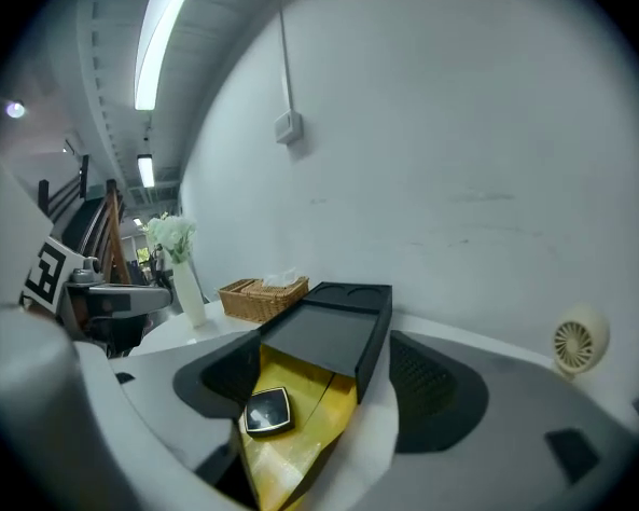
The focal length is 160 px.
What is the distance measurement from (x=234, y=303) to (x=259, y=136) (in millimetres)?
693

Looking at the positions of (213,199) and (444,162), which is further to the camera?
(213,199)

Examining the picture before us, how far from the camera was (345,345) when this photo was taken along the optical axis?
23.9 centimetres

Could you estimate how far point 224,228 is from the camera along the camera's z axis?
1.103 meters

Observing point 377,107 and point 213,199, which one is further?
point 213,199

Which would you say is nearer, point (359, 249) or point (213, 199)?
point (359, 249)

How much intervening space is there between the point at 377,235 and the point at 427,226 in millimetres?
119

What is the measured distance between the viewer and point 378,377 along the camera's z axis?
221 mm

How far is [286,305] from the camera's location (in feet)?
1.284

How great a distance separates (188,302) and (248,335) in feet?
1.718

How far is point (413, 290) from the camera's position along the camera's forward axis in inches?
14.08

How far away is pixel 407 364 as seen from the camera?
0.063 m

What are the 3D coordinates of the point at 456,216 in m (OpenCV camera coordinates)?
(0.275, -0.079, 0.265)

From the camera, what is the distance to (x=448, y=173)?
25.3 centimetres

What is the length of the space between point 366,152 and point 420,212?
0.194m

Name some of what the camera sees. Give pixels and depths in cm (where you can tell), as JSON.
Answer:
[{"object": "small round fan", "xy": [571, 345]}, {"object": "small black square compact", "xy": [267, 410]}, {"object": "shiny yellow tray", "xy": [305, 447]}, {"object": "open black box", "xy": [332, 329], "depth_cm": 28.4}]

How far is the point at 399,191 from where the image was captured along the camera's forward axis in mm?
330

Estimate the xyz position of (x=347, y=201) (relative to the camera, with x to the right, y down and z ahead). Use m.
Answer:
(0.075, -0.146, 0.421)
